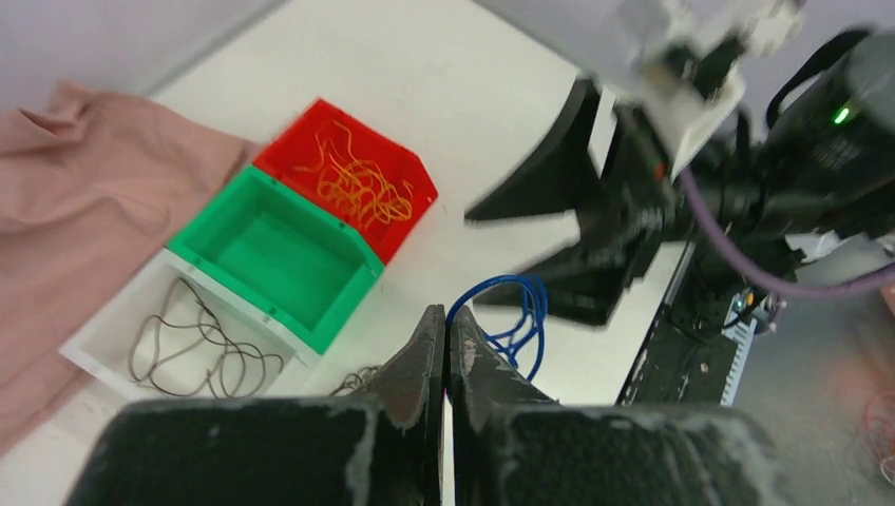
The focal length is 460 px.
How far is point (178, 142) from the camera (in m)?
0.532
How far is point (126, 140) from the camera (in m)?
0.543
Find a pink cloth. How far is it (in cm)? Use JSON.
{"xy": [113, 168], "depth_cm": 52.8}
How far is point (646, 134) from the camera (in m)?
0.228
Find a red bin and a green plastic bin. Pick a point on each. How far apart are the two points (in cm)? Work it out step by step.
Red bin: at (359, 174), depth: about 55.7 cm
Green plastic bin: at (274, 248), depth: about 53.6 cm
Difference across the image: about 13.1 cm
Depth difference = 55.7 - 53.6 = 2.1 cm
Total distance = sqrt(difference across the image^2 + depth difference^2) = sqrt(13.1^2 + 2.1^2) = 13.3 cm
